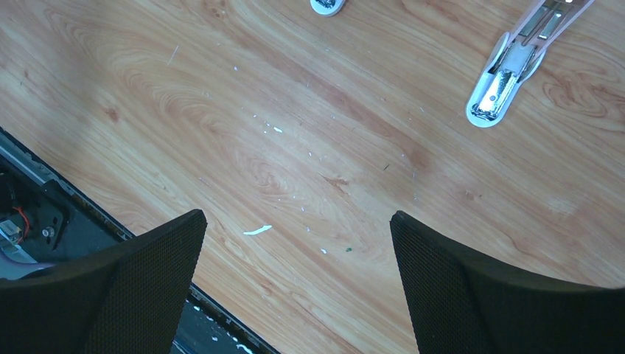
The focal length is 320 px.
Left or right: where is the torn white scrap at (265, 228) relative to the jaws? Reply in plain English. From the hand's current position, the torn white scrap at (265, 228) is to the left.
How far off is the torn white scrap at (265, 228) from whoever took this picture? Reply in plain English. From the lens, the torn white scrap at (265, 228) is about 32.6 centimetres away.
